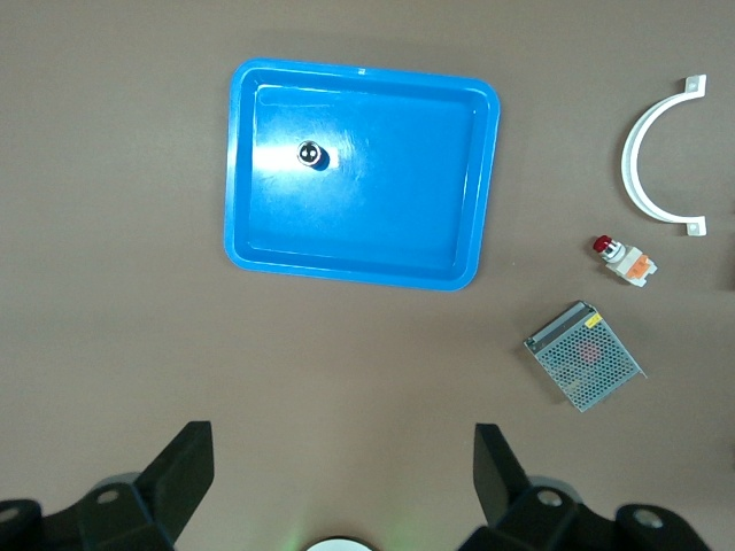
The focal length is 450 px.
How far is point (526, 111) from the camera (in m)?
0.571
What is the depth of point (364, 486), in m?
0.678
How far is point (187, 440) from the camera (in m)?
0.134
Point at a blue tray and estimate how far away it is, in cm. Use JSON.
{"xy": [355, 258], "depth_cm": 61.0}
